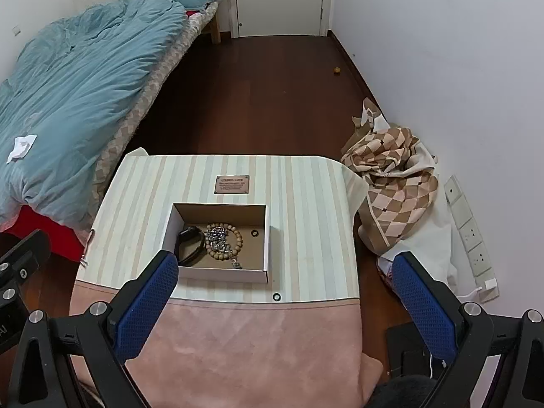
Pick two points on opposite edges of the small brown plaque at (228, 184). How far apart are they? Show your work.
Real size ≈ 7.5 cm
Edges: (215, 184), (248, 184)
Apparent size = 248 - 215 = 33 px
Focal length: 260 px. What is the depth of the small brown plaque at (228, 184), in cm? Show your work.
Depth = focal length * real size / apparent size = 260 * 7.5 / 33 = 59.1 cm
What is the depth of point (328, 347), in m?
0.352
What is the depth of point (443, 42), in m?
0.703
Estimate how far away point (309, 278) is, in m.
0.432
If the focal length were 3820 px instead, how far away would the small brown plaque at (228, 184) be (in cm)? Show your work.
Depth = focal length * real size / apparent size = 3820 * 7.5 / 33 = 868.2 cm
